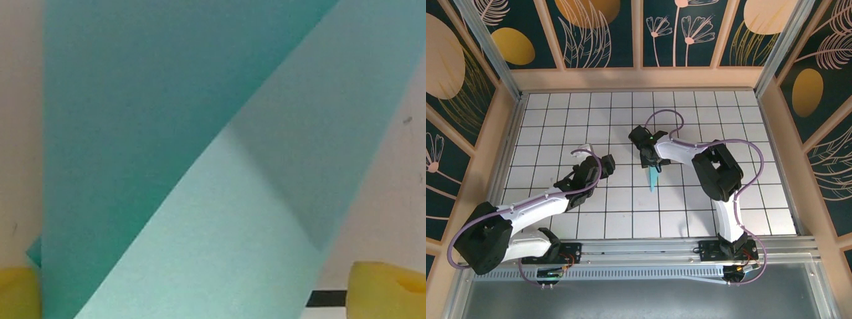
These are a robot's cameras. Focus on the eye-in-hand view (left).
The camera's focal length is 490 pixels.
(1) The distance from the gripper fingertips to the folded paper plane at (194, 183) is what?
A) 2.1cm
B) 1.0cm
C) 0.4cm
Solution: A
